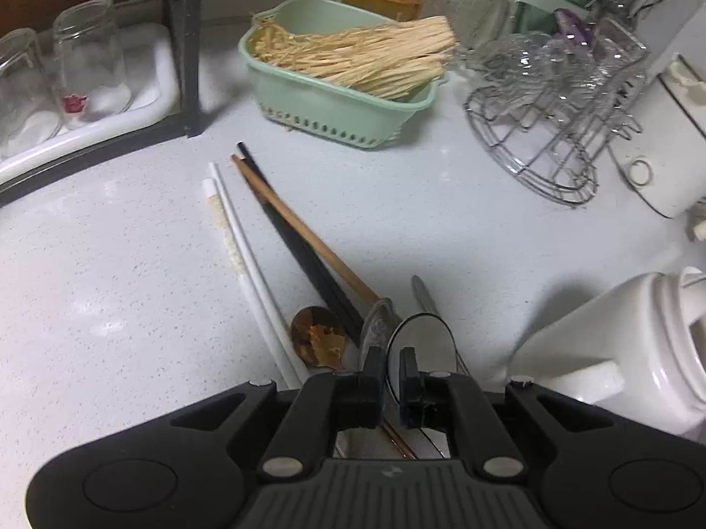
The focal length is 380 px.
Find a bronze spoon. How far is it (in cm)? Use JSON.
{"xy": [315, 335], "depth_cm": 18.1}
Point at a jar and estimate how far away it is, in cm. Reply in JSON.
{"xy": [645, 350], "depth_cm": 12.8}
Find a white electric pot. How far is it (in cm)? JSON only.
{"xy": [685, 155], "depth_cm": 34.0}
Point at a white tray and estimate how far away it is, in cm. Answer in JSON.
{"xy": [145, 110], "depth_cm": 19.2}
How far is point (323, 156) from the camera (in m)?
0.26
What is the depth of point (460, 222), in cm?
27.1
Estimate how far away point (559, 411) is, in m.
0.08
